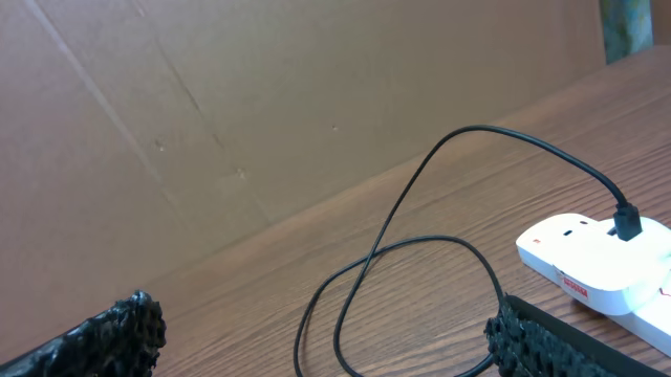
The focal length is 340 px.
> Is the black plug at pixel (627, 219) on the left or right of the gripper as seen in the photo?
right
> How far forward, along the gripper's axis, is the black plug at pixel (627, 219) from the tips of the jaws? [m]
0.123 m
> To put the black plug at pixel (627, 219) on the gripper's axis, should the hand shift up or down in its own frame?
down
